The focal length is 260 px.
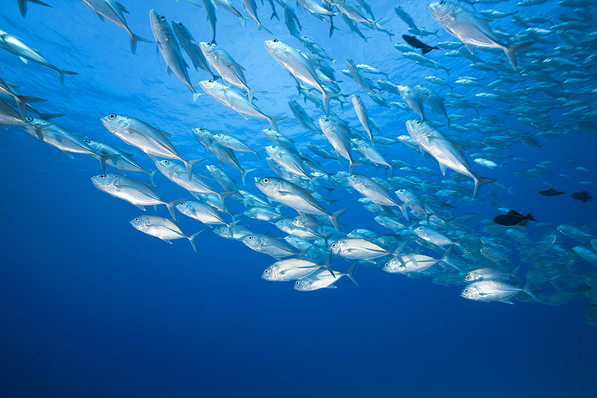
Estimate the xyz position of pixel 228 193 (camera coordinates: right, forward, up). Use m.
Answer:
(-1.08, 3.96, 0.08)

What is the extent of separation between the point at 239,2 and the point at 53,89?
41.6 feet

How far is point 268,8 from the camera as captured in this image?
9875mm

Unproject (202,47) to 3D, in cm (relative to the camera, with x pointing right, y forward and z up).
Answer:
(-105, 281, 165)

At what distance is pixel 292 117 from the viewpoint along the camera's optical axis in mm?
15516

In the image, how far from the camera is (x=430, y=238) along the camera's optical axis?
184 inches

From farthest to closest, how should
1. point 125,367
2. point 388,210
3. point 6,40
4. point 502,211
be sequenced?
point 125,367 → point 502,211 → point 388,210 → point 6,40

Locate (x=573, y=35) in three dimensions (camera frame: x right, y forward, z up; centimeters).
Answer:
(637, 596, 379)

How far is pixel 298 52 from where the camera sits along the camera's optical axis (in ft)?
9.47

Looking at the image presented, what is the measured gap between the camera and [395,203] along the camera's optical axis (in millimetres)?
3748

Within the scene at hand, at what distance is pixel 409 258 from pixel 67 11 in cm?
1472

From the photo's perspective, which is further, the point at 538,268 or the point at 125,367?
the point at 125,367

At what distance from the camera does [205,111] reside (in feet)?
48.7

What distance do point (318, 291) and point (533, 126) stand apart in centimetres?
3818

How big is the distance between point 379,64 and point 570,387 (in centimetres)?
3984

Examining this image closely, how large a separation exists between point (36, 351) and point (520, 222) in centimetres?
4453

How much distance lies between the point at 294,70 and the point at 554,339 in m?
44.0

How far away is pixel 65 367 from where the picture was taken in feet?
92.6

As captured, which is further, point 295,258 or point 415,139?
point 295,258

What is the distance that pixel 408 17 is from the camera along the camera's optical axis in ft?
15.5

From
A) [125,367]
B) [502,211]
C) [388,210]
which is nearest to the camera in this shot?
[388,210]

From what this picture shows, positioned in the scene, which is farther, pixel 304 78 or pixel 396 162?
pixel 396 162

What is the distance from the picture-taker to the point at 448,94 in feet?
20.1
